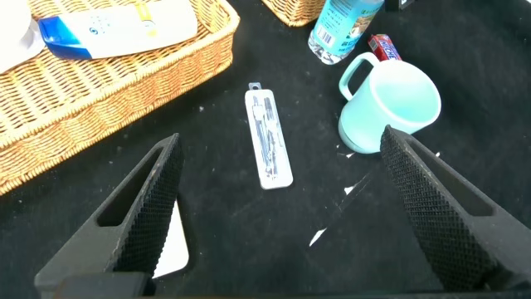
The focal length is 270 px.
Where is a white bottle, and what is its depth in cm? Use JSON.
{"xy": [117, 30], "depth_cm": 30.1}
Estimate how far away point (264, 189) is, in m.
0.30
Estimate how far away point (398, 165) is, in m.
0.11
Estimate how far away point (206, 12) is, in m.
0.34
